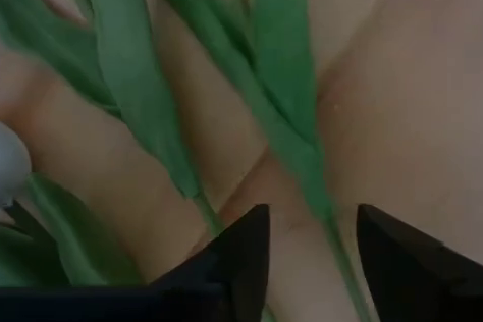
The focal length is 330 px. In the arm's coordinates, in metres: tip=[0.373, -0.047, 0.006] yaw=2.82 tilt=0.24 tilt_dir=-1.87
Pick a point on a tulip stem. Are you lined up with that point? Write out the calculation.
Tulip stem: pixel (334, 244)
Going straight down, the gripper lands at: (314, 212)
Gap right in the picture ≈ 0.008 m
Gap up in the picture ≈ -0.013 m
Picture right, in the arm's axes = (cos(yaw), sin(yaw)) = (cos(2.82), sin(2.82)) = (-0.949, 0.316)
Picture up, in the arm's axes = (-sin(yaw), cos(yaw)) = (-0.316, -0.949)
Move = gap right × picture right + gap up × picture up = 0.008 × (-0.949, 0.316) + (-0.013) × (-0.316, -0.949) = (-0.003, 0.015) m
Goal = tip + move = (0.373, -0.047) + (-0.003, 0.015) = (0.370, -0.032) m
Distance to move = √((-0.003)² + 0.015²) = 0.015 m
Lined up (within 0.02 m)? 0.015 < 0.02, so yes
